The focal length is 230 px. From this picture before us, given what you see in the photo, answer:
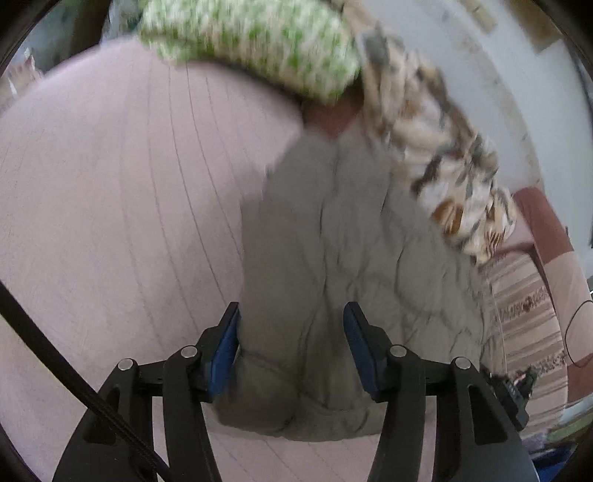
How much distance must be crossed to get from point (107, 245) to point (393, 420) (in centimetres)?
21.9

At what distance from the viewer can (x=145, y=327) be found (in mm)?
143

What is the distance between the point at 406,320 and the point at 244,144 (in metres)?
0.302

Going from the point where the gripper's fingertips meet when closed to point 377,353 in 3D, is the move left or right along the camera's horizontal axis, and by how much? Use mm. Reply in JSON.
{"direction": "right", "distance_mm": 30}

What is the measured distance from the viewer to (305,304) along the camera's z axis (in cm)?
13.3

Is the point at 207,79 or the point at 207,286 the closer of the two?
the point at 207,286

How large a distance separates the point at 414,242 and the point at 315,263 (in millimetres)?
140

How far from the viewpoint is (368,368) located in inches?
2.85

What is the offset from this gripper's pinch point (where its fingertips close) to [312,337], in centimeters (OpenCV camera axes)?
(1.0, 1.6, -0.8)

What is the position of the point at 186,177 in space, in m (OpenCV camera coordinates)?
(-0.121, -0.079, 0.225)

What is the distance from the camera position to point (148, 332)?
14.3cm

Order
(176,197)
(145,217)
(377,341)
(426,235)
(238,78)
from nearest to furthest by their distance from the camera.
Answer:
(377,341) → (145,217) → (176,197) → (426,235) → (238,78)

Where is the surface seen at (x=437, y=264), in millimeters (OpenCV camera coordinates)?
(176, 20, 244)

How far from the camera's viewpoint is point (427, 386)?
0.060 metres

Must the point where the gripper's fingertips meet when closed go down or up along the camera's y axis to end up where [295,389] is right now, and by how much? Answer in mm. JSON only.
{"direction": "down", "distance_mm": 40}

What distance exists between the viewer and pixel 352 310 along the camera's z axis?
10.7 centimetres

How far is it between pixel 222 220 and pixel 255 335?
0.153 meters

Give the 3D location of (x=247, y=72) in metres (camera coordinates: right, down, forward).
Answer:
(-0.106, -0.389, 0.388)

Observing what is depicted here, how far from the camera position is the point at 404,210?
0.808ft

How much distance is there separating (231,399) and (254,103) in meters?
0.439

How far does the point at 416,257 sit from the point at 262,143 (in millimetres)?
273

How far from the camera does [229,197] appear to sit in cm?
24.9

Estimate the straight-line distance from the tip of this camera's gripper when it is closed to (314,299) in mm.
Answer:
15

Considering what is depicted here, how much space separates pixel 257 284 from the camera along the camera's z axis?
12.7 cm

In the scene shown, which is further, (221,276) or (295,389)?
(221,276)

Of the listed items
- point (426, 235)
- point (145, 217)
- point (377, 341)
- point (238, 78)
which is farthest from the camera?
point (238, 78)
